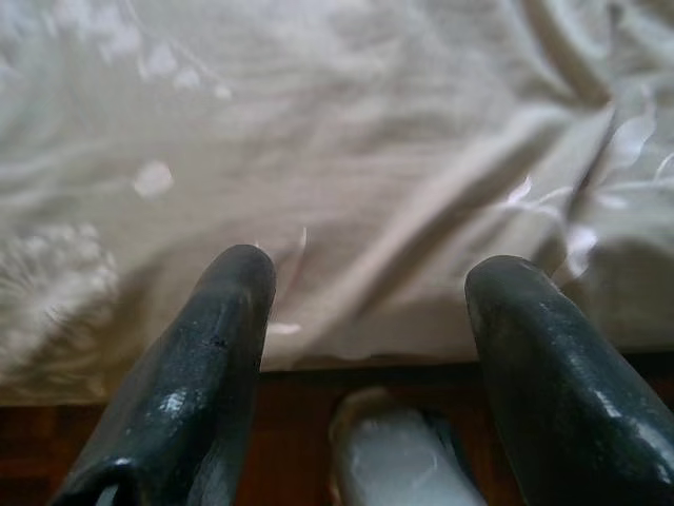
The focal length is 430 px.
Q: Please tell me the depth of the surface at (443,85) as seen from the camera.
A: 0.252 metres.
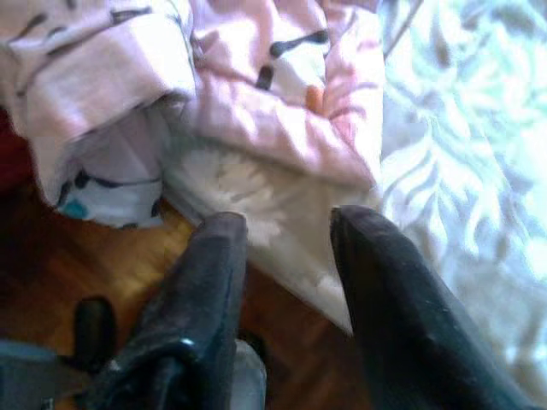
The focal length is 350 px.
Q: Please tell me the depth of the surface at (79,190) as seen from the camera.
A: 0.289 metres.
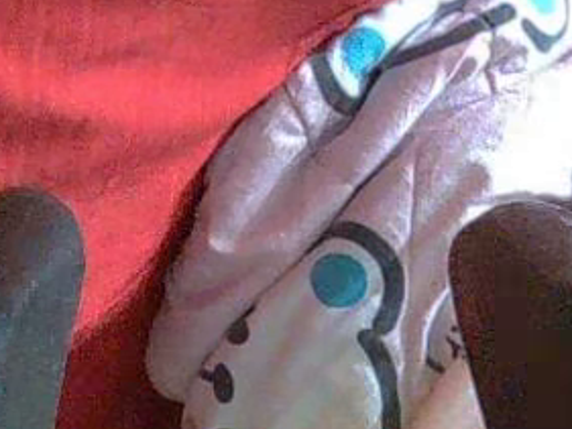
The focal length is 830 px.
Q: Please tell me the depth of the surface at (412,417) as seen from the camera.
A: 0.391 metres.
